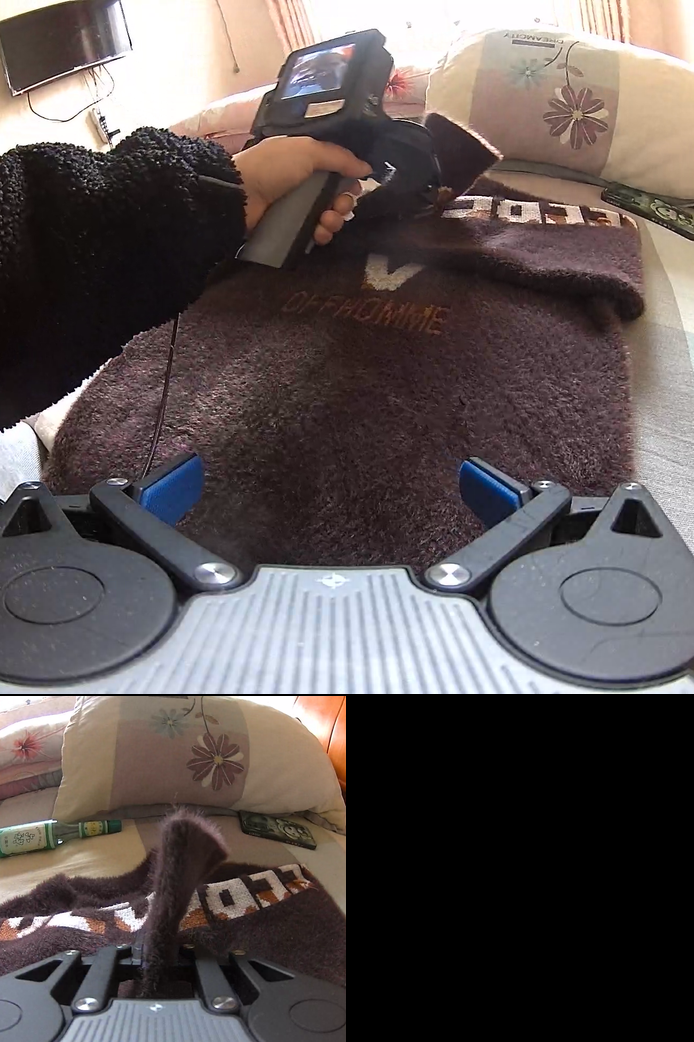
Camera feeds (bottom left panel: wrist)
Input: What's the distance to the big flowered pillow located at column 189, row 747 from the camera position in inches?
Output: 15
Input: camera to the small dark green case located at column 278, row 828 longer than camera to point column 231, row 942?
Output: Yes
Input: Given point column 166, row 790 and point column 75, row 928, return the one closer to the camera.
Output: point column 75, row 928
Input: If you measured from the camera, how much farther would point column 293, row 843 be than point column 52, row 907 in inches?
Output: 7
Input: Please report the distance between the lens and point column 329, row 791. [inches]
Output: 18
